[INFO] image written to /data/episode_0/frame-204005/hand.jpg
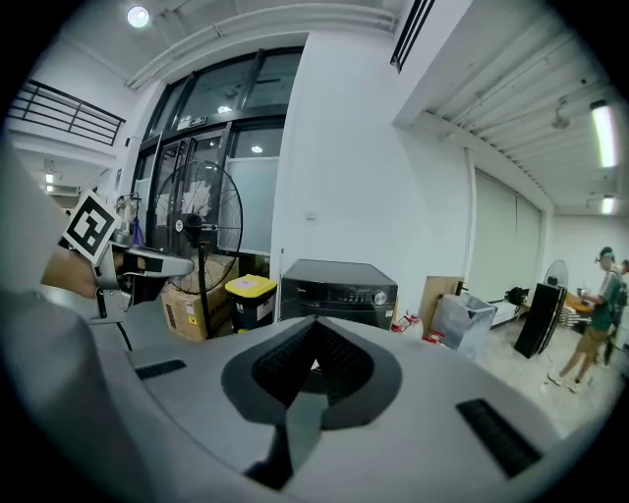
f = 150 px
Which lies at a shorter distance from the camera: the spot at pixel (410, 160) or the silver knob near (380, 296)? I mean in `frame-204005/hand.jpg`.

That's the silver knob near (380, 296).

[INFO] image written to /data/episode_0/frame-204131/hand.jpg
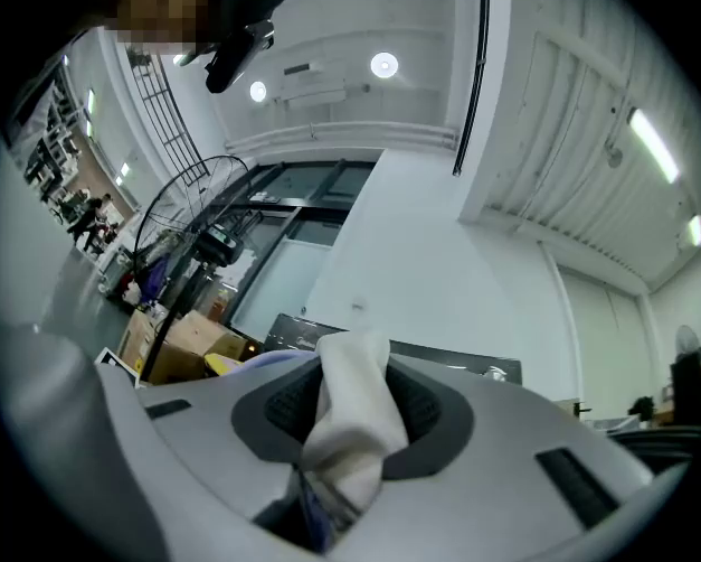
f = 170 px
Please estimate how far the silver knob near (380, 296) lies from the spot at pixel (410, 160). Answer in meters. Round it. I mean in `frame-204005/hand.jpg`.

It's about 1.5 m.

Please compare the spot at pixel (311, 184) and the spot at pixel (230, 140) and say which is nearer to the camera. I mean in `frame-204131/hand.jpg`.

The spot at pixel (311, 184), by the look of it.

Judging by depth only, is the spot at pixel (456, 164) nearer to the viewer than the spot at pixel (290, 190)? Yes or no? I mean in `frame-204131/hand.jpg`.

yes

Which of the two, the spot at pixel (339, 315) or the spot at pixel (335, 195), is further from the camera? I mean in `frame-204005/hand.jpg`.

The spot at pixel (335, 195), I'd say.

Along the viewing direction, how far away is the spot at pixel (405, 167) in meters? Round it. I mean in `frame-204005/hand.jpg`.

It's roughly 1.3 m from the lens.

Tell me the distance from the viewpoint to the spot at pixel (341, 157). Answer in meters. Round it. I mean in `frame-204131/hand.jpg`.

Its depth is about 3.3 m.

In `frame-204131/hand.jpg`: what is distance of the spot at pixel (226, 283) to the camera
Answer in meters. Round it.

Close to 1.8 m.

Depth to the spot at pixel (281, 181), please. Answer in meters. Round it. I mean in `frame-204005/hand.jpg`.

Close to 1.4 m.

